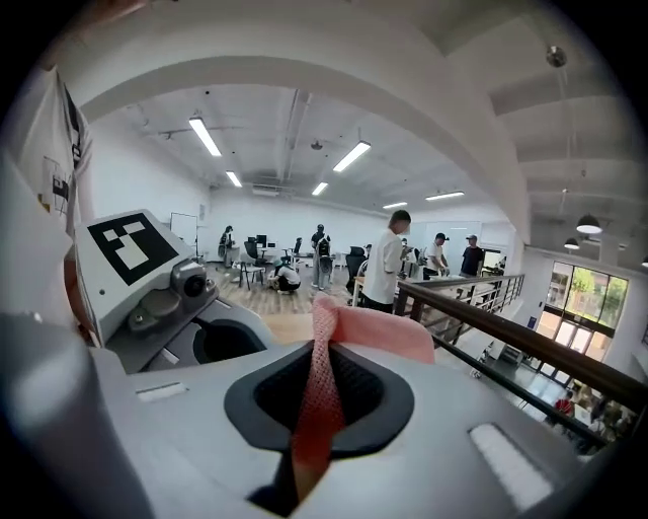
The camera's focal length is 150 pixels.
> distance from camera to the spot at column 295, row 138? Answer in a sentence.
I'd estimate 9 ft.
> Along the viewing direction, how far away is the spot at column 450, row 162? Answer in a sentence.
The spot at column 450, row 162 sits about 10 ft away.
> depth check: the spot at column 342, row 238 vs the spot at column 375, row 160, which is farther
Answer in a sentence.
The spot at column 342, row 238 is farther.
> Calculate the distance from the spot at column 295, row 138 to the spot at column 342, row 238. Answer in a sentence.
The distance is about 13 ft.
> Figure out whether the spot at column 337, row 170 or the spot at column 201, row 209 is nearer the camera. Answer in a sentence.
The spot at column 337, row 170 sits closer.
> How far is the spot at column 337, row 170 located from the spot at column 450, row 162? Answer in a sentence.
I get 10 ft.
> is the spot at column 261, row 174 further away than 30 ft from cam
No
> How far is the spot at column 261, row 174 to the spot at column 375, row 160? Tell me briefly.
Roughly 13 ft.
